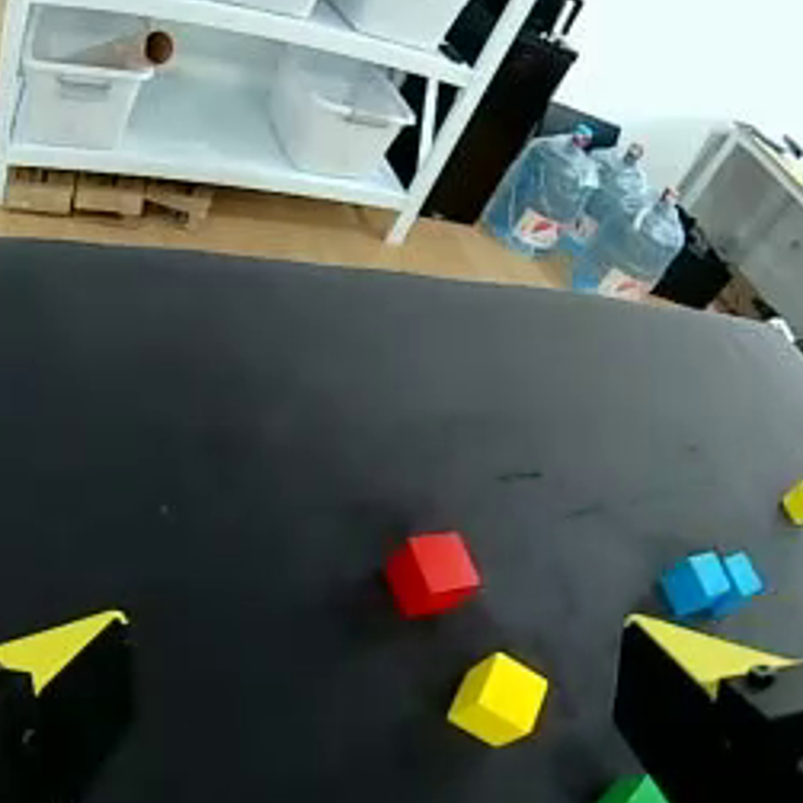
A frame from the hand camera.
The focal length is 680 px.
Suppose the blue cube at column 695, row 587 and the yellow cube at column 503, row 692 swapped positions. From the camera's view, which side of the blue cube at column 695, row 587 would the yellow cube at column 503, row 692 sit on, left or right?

right

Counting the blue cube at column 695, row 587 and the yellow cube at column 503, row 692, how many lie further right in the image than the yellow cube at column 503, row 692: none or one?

one

